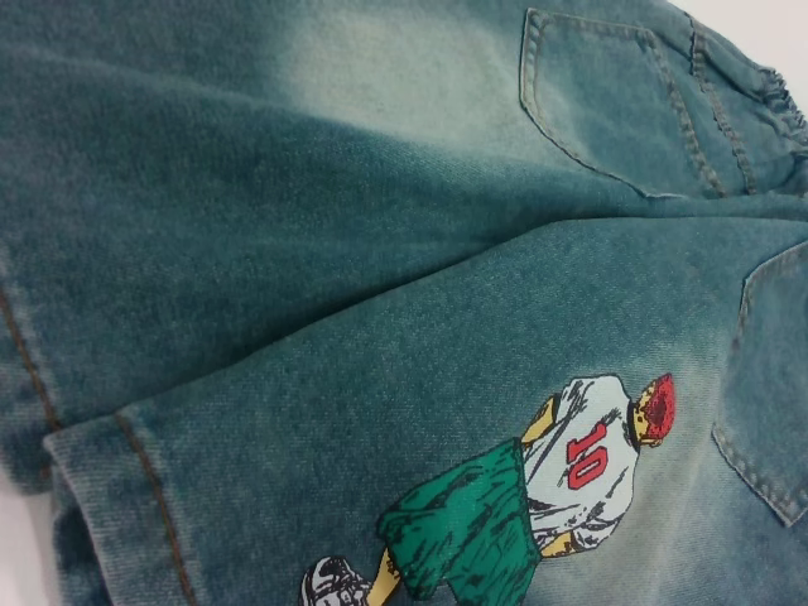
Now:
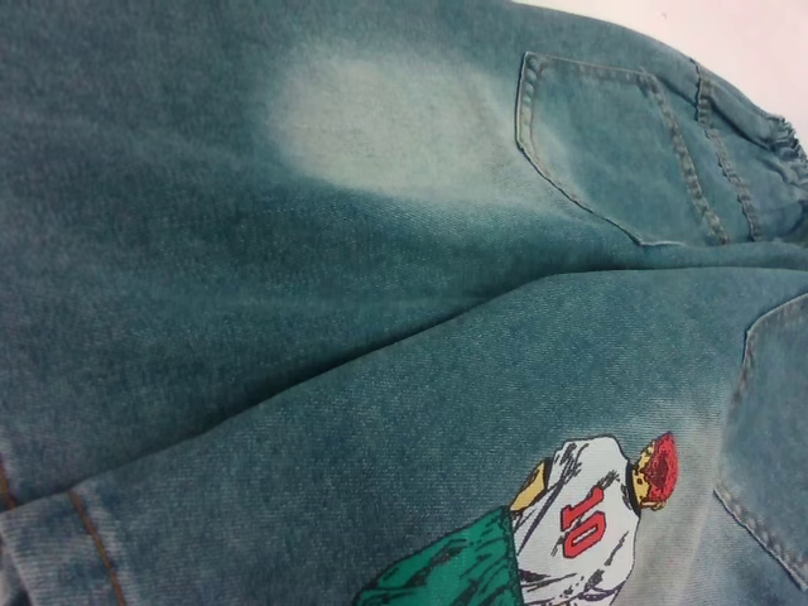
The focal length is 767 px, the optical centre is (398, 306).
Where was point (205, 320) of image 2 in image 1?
[229, 258]
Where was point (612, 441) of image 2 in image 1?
[616, 380]
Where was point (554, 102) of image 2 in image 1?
[557, 59]
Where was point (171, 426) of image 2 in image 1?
[200, 358]
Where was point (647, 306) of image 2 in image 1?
[648, 253]
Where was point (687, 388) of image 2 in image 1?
[687, 332]
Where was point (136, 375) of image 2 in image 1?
[167, 309]
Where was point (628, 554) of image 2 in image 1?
[627, 488]
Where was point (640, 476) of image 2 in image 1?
[641, 414]
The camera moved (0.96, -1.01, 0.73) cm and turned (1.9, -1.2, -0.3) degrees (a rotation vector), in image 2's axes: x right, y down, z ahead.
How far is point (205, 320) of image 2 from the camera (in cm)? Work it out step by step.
Match in image 1: (229, 258)
Lens distortion: small
Corrected for the turn = (229, 258) rotated by (-1.9, 1.2, 0.3) degrees = (246, 283)
Parallax in x = 246 − 205 = 41 px
Pixels from centre = 246 − 398 = -152 px
Depth = (focal length × move right − pixels from centre × move ahead) ÷ parallax = (767 × 0.96 − (-152) × 0.73) ÷ 41 = (736.32 − (-110.96)) ÷ 41 = 847.28 ÷ 41 = 20.7 cm
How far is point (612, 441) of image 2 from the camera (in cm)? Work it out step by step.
Match in image 1: (616, 380)
Lens distortion: small
Corrected for the turn = (616, 380) rotated by (-1.9, 1.2, 0.3) degrees = (634, 408)
Parallax in y = 408 − 441 = -33 px
Pixels from centre = 408 − 306 = 102 px
Depth = (focal length × move down − pixels from centre × move ahead) ÷ parallax = (767 × (-1.01) − 102 × 0.73) ÷ (-33) = (-774.67 − 74.46) ÷ (-33) = -849.13 ÷ (-33) = 25.7 cm
